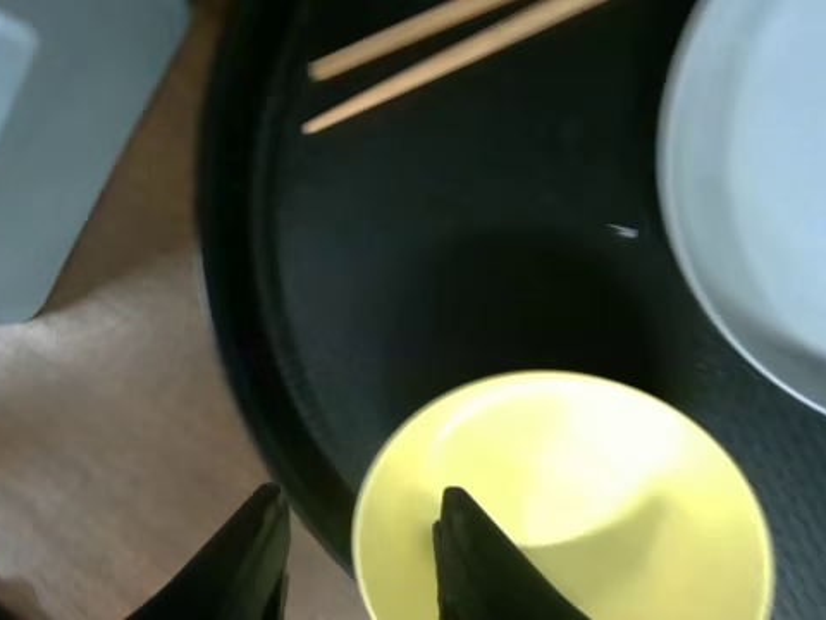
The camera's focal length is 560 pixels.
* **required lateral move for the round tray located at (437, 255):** right
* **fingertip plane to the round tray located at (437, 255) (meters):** 0.13
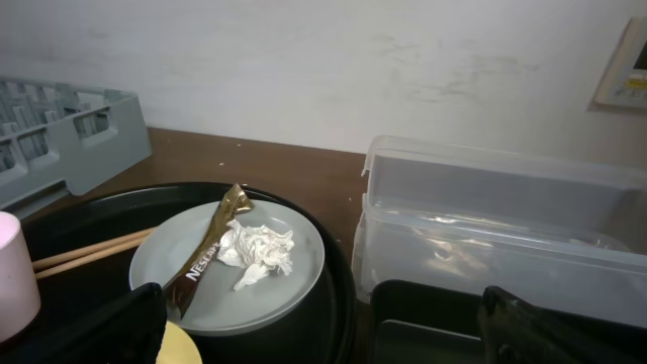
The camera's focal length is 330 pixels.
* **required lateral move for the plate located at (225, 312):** left
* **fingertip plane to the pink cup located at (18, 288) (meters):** 0.12
